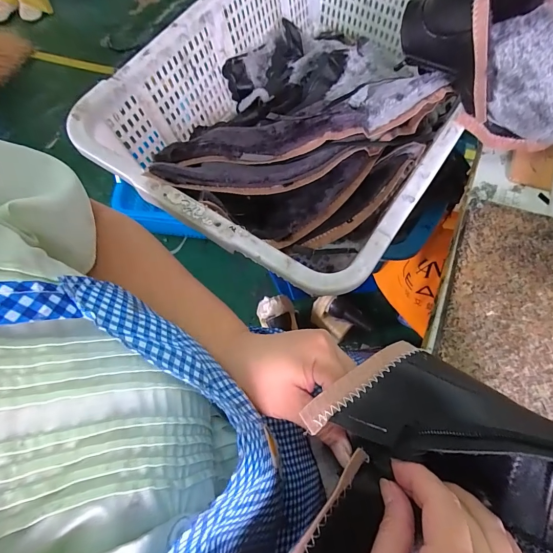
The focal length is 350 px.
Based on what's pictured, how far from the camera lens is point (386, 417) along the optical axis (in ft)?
0.69

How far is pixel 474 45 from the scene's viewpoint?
338mm

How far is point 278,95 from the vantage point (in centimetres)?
56.8

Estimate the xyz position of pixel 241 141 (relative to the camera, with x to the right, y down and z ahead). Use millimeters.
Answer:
(-44, -186, 478)

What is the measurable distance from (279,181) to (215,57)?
0.866 ft

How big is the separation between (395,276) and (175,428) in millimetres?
731

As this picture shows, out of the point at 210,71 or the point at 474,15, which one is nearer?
the point at 474,15

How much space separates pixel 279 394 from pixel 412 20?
1.574ft

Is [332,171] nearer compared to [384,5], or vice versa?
[332,171]

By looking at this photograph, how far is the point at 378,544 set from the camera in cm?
18.3

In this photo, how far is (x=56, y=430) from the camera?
0.16 metres

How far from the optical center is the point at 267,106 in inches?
22.26

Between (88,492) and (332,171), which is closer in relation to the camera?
(88,492)

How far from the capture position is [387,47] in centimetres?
63.2

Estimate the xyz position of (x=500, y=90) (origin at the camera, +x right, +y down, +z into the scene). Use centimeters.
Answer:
(27.5, -22.7, 39.3)

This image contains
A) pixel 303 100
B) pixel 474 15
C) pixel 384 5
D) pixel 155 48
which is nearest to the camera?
pixel 474 15

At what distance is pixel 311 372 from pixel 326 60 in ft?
1.57

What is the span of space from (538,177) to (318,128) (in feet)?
0.99

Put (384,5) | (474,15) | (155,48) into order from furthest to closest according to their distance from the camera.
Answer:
(384,5)
(155,48)
(474,15)

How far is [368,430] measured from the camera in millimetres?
204

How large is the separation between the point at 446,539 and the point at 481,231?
31.7 centimetres

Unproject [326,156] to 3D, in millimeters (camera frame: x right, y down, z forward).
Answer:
(69, -156, 443)

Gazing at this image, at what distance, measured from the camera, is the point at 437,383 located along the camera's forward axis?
0.23 m
